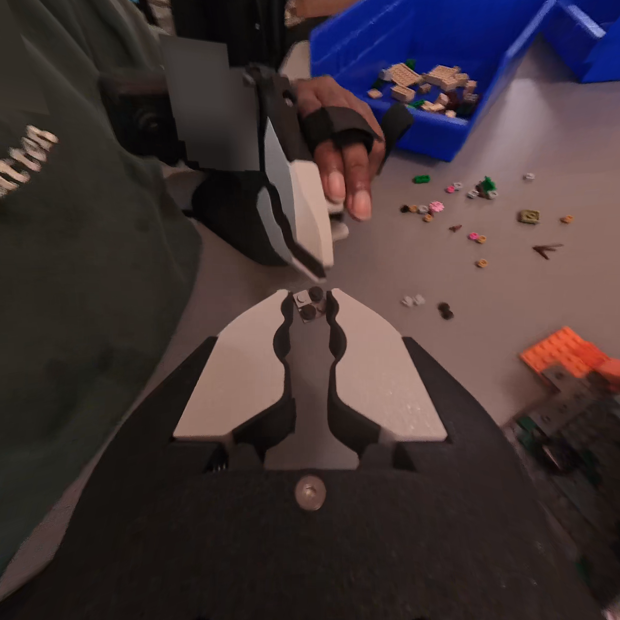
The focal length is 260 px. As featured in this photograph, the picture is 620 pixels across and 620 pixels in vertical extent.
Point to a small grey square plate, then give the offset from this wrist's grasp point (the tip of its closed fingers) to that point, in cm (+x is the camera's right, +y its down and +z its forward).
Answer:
(308,308), offset (-0.1, 0.8, -0.4)

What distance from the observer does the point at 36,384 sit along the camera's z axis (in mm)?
165

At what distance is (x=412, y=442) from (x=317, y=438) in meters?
0.146

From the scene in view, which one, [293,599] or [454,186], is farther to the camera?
[454,186]

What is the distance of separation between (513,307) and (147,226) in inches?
12.88

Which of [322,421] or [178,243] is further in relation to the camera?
[178,243]

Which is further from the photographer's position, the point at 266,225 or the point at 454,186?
the point at 454,186

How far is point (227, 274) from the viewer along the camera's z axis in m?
0.275

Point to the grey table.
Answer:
[419, 335]

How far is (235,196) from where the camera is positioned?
0.999 feet

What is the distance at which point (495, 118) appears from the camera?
35.5 centimetres

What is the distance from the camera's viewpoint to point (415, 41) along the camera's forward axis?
0.451 m

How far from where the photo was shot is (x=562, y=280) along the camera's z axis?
0.761ft

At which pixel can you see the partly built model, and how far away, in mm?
(570, 386), 185 mm

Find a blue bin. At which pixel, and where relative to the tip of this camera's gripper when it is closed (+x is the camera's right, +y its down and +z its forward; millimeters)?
(436,140), offset (146, -187, 157)

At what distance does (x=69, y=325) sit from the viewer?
180 mm

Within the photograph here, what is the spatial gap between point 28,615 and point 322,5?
798mm

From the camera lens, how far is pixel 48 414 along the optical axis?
17.4 centimetres

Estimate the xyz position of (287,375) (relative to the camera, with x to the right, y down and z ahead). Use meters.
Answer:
(-0.007, 0.020, 0.080)

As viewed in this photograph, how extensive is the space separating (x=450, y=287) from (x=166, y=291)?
10.41 inches

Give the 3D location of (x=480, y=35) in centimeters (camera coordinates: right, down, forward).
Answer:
(26.5, -42.6, 40.3)
